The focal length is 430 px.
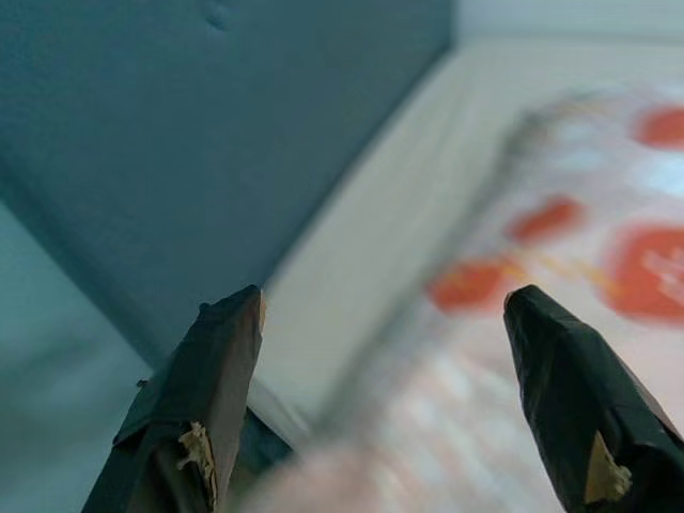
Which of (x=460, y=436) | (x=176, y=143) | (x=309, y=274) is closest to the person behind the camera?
(x=460, y=436)

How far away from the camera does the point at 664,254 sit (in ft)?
0.892

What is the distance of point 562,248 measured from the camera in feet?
0.970

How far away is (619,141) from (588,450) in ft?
1.245

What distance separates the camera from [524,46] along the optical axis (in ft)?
2.735

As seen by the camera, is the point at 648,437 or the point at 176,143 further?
the point at 176,143

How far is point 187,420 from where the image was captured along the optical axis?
6.4 cm

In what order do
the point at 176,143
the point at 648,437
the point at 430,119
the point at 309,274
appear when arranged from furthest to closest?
the point at 430,119
the point at 309,274
the point at 176,143
the point at 648,437

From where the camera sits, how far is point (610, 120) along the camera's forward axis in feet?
1.320

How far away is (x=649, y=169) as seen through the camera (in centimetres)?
32.9

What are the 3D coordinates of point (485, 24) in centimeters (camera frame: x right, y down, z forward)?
(28.7, -45.3, 86.2)

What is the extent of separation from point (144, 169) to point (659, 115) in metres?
0.446

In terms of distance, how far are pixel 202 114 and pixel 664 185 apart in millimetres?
384

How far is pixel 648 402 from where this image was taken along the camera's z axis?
6.7 centimetres

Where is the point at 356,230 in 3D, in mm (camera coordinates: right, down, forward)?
(21, -30, 582)

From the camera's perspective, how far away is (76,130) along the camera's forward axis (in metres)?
0.321

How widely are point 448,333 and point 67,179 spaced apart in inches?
11.58

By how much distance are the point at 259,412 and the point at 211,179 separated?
0.841ft

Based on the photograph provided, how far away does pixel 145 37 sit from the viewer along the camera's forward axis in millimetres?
349

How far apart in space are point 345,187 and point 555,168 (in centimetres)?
31.5

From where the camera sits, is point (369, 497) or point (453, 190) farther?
point (453, 190)

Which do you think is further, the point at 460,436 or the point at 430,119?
the point at 430,119

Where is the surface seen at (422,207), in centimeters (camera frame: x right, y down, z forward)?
(10.9, -6.0, 58.3)
